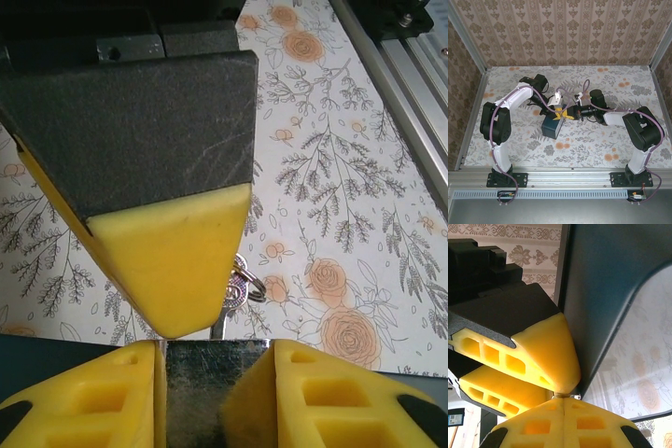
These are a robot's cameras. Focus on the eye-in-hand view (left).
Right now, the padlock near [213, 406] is 14 mm from the gripper tips.
